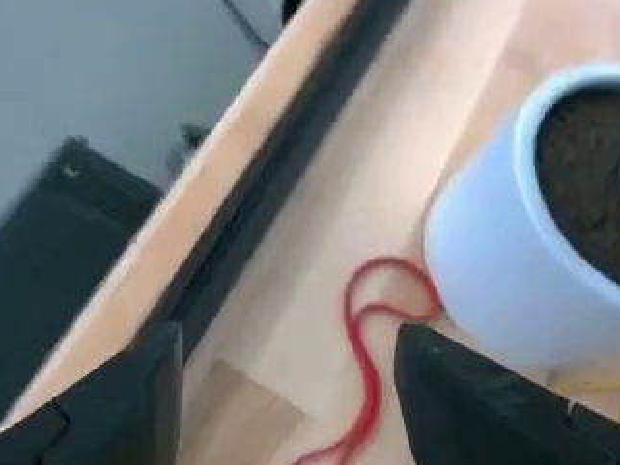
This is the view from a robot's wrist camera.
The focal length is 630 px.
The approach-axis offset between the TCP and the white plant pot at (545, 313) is 97 mm.
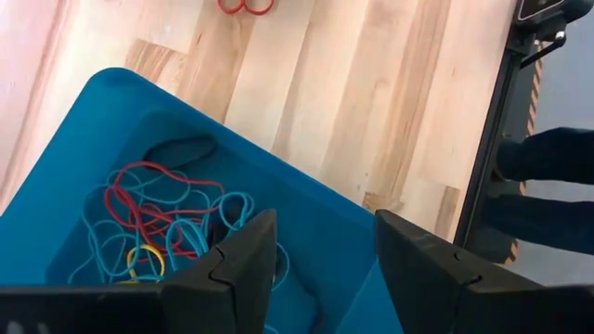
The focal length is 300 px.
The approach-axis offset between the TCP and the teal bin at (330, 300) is 110 mm.
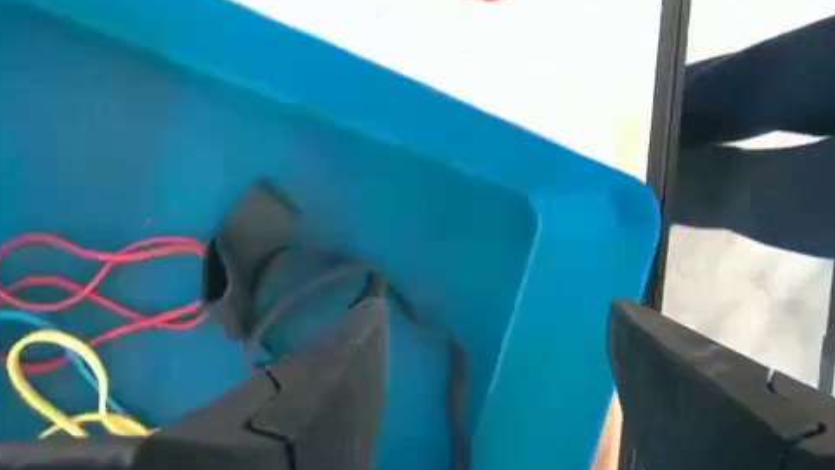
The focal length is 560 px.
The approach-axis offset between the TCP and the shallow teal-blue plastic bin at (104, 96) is 95 mm.
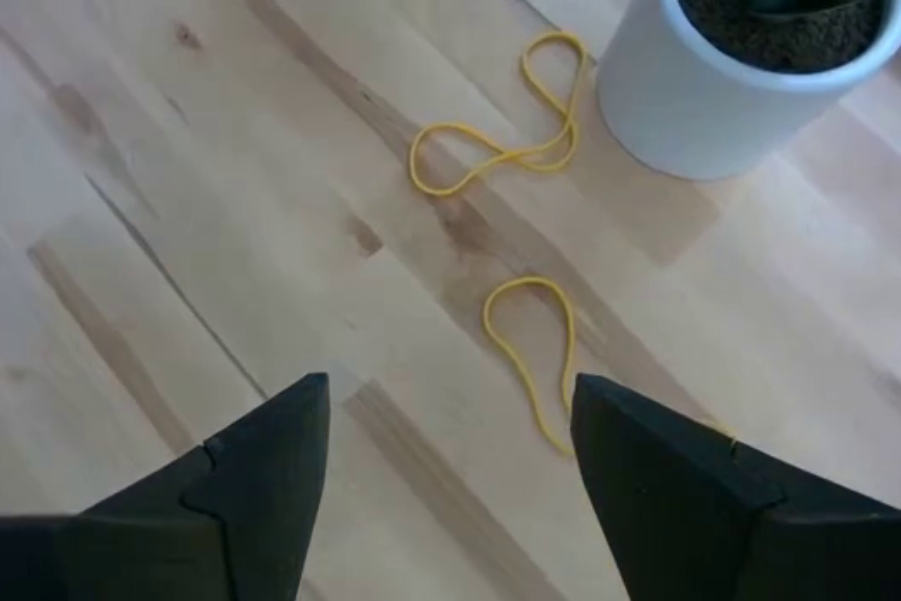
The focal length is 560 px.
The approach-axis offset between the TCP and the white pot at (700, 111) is 143 mm.
